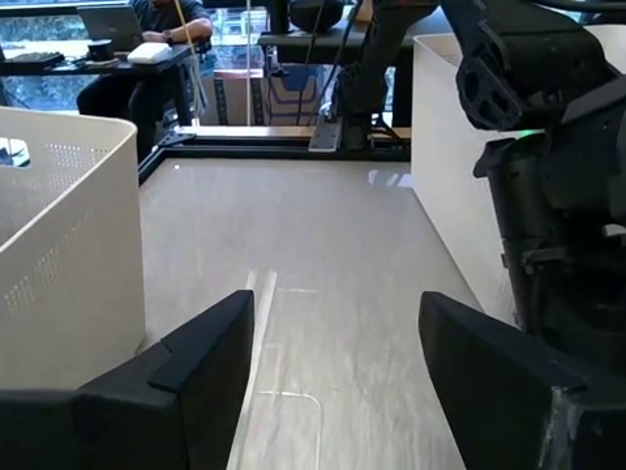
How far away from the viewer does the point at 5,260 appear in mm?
198

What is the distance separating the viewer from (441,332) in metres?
0.094

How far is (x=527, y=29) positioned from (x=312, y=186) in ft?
1.602

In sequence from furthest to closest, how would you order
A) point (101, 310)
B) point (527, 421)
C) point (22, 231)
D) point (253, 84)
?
point (253, 84) > point (101, 310) > point (22, 231) > point (527, 421)

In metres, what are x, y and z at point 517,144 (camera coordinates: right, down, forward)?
(0.120, -0.054, 0.256)

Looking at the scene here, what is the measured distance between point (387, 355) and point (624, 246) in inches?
9.27

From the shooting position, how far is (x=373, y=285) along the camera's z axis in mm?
506

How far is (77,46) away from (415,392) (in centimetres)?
268.2

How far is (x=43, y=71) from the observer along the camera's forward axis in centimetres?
212.5

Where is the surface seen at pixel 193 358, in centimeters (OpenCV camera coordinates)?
(-1.9, 2.0, 6.7)

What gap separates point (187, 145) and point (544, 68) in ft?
2.465

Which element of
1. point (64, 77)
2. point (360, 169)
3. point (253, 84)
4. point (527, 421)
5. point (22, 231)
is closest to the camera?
point (527, 421)

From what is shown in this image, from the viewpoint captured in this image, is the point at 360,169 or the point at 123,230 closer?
the point at 123,230

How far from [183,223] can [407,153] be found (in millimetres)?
426

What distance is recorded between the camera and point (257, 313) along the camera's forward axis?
46.9 centimetres

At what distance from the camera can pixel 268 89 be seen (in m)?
3.248

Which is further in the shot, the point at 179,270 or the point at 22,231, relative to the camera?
the point at 179,270

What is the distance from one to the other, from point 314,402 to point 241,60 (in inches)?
132.89

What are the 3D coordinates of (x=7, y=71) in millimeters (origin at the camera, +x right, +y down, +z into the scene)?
(-1623, -869, 2150)

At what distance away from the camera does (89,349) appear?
306mm

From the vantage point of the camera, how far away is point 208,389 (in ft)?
0.219

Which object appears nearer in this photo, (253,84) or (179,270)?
(179,270)

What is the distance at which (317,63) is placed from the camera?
3.646 ft
